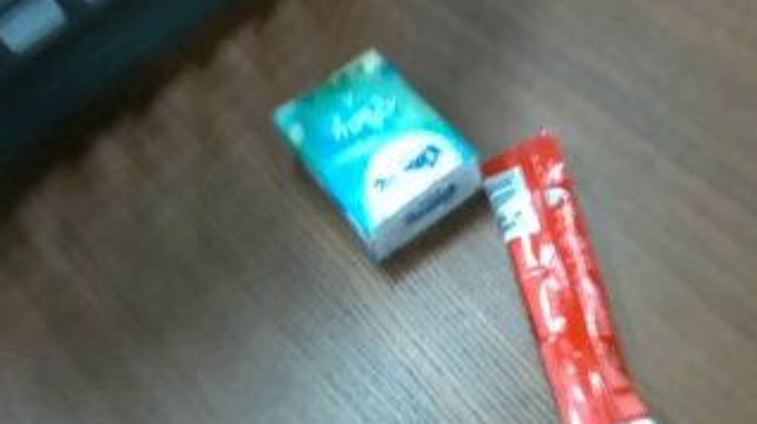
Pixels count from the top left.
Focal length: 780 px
If the barcode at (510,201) must leave the photo by the nearest side, which way does it travel, right or left? Answer: Right
Rotating the image by a half turn, which half holds the barcode, right or left? Answer: Left
